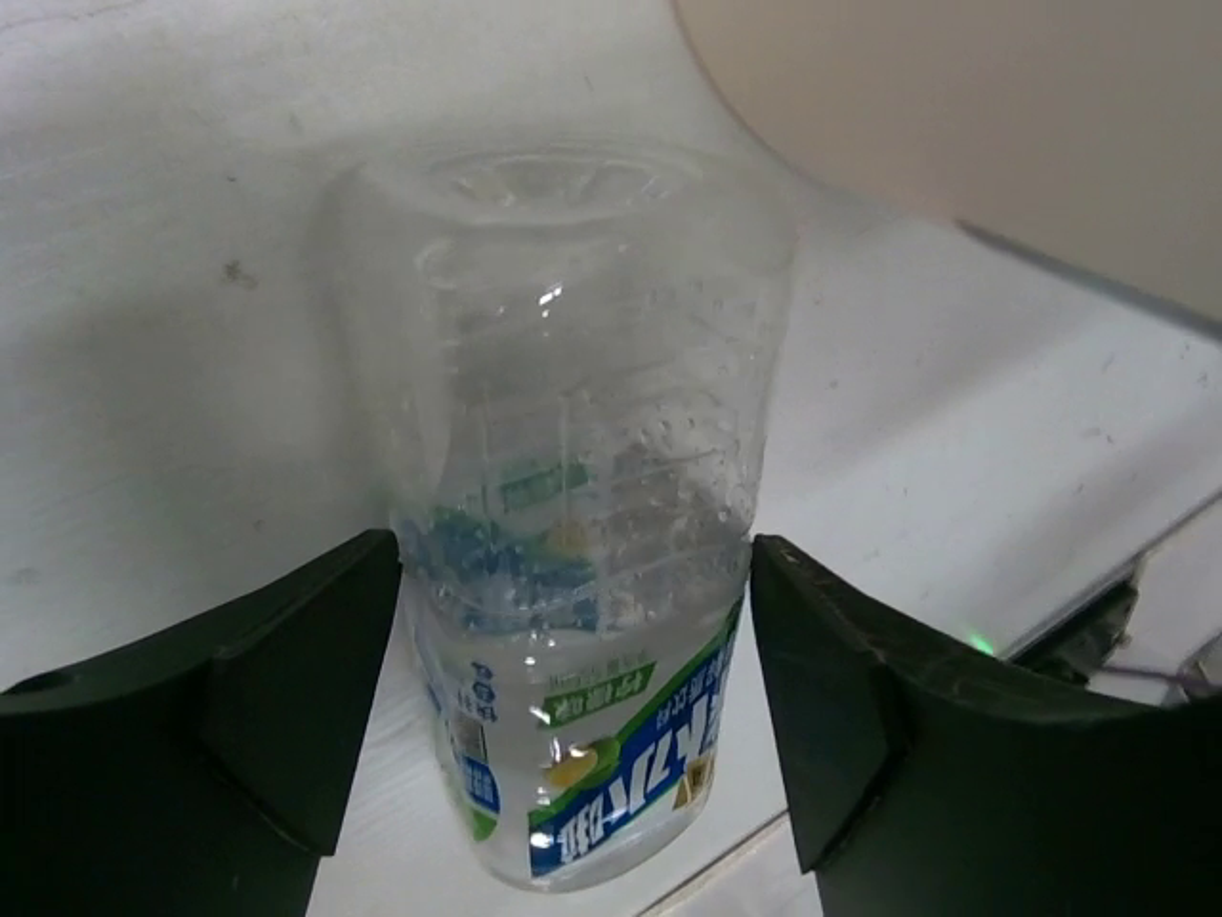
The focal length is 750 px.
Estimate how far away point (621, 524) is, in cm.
13.2
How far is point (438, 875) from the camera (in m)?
0.256
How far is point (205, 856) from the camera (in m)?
0.080
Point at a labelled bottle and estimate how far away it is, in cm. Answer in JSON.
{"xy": [575, 575], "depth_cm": 12.8}
